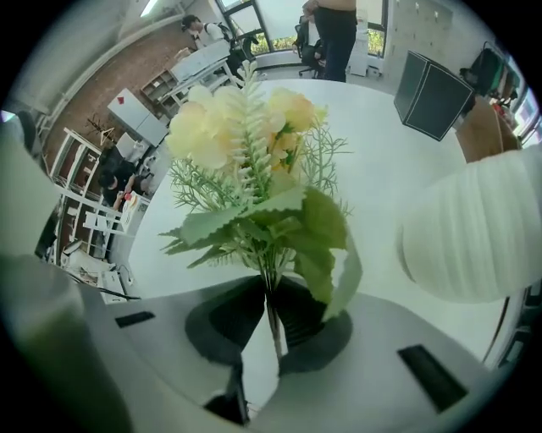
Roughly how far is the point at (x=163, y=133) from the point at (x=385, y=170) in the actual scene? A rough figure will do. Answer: Close to 373cm.
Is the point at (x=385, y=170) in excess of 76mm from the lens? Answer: yes
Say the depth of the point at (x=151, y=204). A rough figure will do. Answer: That's 22cm.
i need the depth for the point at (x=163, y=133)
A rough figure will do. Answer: I'd say 210cm.
